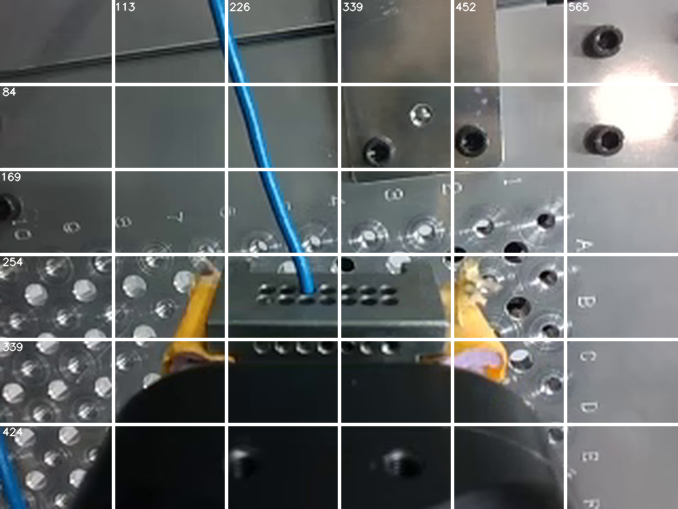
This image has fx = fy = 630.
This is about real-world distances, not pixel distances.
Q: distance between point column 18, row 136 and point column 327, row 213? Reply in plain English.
Somewhere around 11.8 centimeters.
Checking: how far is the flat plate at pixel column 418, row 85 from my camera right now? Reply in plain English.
Looks like 21.1 centimeters.
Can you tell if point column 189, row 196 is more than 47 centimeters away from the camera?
No.
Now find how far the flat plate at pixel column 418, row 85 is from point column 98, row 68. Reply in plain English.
Best guess: 11.3 centimeters.
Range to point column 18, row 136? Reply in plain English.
I'd estimate 23.4 centimeters.
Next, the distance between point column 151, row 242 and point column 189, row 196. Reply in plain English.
Just about 2.4 centimeters.
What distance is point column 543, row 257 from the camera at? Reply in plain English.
Point column 543, row 257 sits about 22.6 centimeters away.
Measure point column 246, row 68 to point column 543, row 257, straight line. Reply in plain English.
Straight line: 12.3 centimeters.
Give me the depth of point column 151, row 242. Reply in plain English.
Its depth is about 23.9 centimeters.
